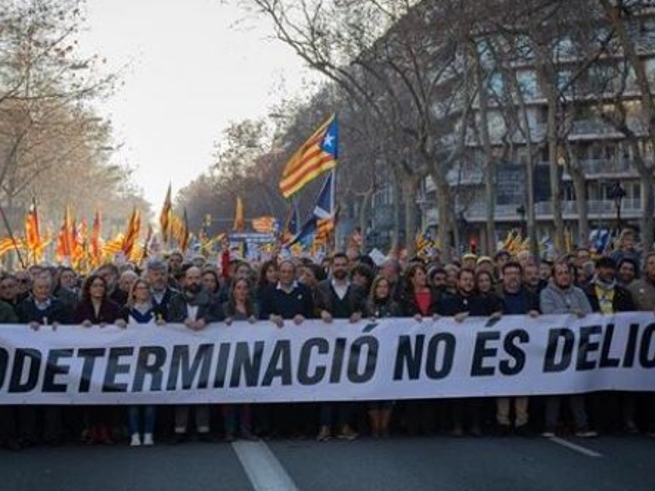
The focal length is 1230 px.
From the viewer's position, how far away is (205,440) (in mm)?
11693

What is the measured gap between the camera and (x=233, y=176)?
77505mm

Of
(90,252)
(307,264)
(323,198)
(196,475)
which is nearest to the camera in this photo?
(196,475)

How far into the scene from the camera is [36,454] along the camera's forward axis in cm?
1086

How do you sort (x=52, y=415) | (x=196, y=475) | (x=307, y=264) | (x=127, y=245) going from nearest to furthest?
(x=196, y=475) → (x=52, y=415) → (x=307, y=264) → (x=127, y=245)

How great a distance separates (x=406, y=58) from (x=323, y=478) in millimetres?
24410

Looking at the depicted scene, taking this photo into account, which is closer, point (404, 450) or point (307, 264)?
point (404, 450)

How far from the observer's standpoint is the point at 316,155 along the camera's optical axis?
71.2 feet

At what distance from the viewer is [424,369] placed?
474 inches

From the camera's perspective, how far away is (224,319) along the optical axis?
12.0 metres

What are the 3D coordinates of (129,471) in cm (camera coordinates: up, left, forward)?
(-182, 160, 990)

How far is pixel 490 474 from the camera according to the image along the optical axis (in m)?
9.68

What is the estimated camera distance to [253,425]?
1217cm

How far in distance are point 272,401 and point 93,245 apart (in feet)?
87.3

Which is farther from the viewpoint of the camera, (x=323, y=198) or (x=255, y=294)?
(x=323, y=198)

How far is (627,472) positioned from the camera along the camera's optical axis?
9777mm

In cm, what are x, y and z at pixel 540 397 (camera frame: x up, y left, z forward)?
(-152, -213, 1247)

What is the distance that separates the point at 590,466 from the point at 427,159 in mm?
20141

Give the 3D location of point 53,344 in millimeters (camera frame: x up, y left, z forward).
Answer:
(-938, 2595, 11599)

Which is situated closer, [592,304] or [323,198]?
[592,304]

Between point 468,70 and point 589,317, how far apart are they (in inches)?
940

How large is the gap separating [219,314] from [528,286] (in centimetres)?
333

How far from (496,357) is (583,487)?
3.12 m
